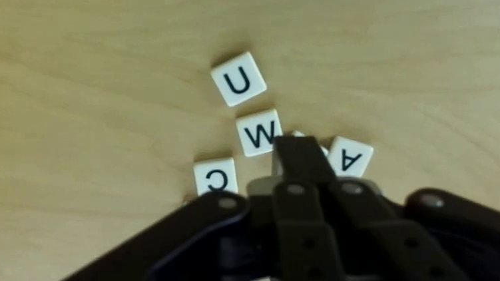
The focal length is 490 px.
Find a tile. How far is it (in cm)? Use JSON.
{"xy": [238, 78], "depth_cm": 20.6}
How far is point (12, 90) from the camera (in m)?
0.209
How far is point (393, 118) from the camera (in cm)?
21.9
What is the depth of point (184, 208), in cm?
11.9
